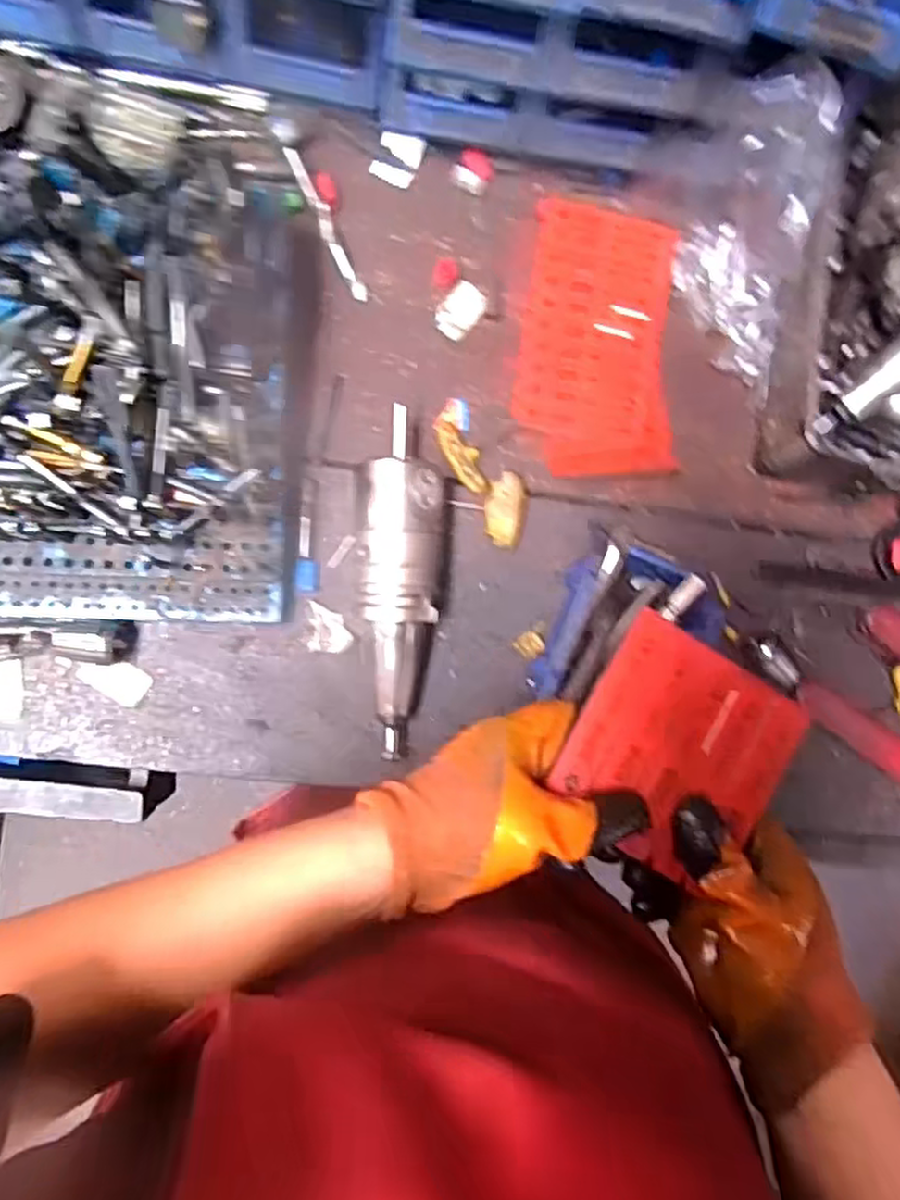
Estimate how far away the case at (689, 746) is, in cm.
38.6
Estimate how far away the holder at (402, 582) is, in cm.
52.3
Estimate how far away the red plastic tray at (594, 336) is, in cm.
55.9
